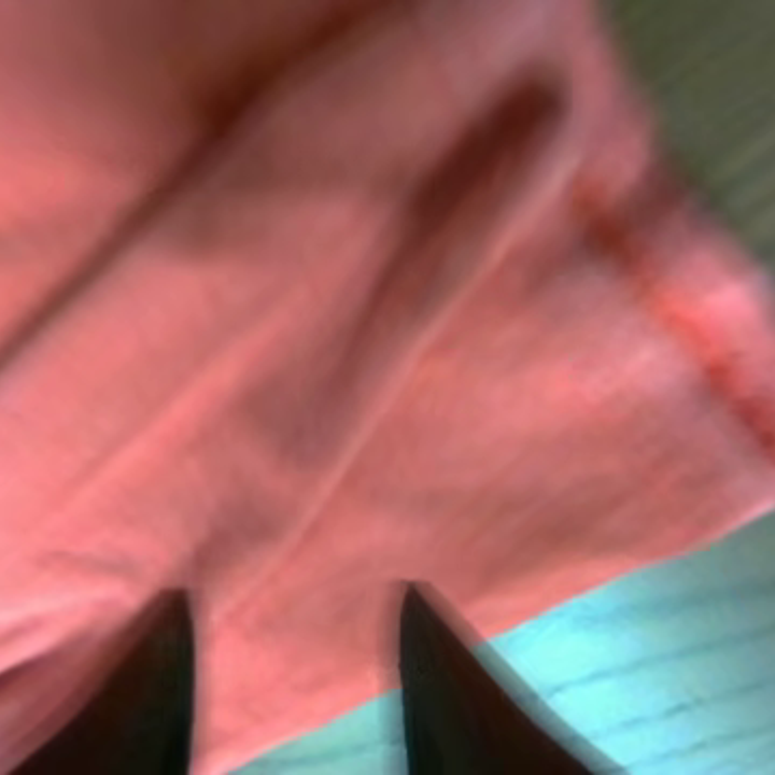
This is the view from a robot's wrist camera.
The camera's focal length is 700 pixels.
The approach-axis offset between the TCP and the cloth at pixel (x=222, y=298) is 3.3 inches.
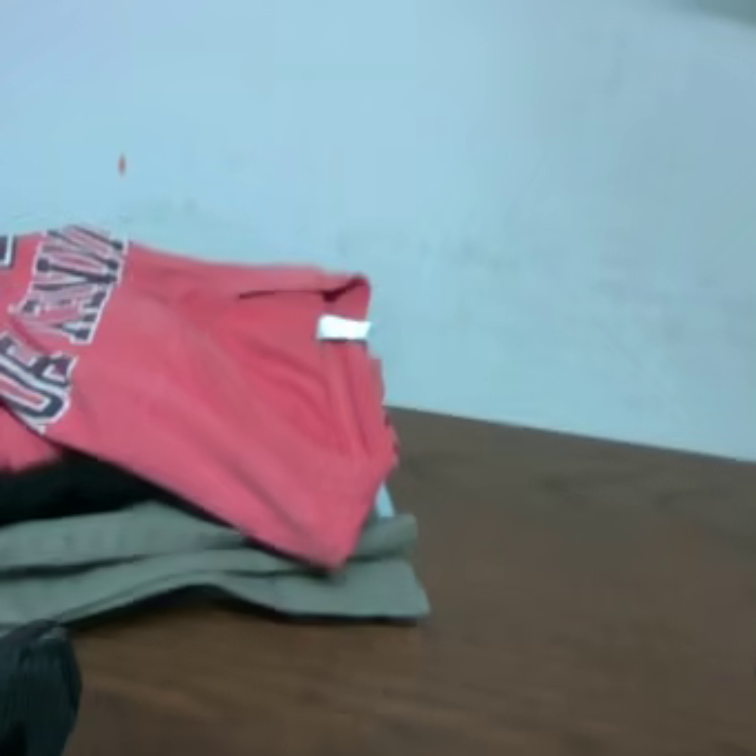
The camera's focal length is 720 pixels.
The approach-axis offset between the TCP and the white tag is 11.6 inches.
